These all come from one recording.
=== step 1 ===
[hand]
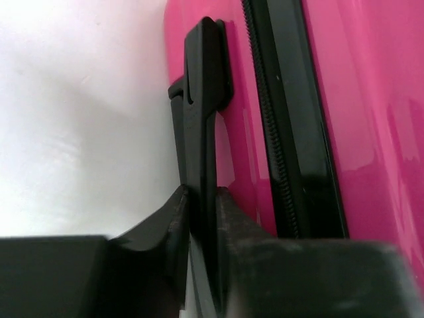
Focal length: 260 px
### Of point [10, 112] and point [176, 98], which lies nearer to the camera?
point [10, 112]

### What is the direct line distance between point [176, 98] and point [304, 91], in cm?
10.1

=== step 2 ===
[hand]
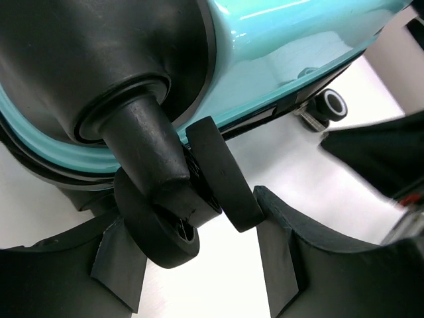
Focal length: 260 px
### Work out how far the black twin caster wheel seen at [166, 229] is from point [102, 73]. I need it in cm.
5.8

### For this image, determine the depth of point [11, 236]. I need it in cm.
23.4

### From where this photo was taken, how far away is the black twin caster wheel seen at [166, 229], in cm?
9.8

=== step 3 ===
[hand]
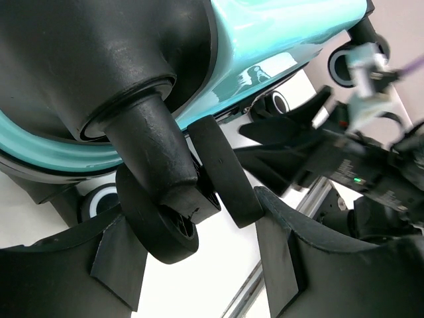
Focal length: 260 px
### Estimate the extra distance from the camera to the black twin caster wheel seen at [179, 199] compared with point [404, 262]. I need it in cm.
6.5

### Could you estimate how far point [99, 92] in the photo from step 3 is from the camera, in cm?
8.4

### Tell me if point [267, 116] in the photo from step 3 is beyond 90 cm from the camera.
No

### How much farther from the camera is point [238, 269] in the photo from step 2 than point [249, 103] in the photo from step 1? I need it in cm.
17.9

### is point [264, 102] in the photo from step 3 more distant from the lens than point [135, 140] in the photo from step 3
Yes

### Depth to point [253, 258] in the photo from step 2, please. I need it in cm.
31.7

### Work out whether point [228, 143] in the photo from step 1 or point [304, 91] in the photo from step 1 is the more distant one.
point [228, 143] in the photo from step 1

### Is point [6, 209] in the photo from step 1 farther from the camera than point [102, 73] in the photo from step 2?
Yes

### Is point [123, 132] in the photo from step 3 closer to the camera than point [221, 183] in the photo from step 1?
Yes

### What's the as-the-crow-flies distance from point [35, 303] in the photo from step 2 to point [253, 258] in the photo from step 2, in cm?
29.1

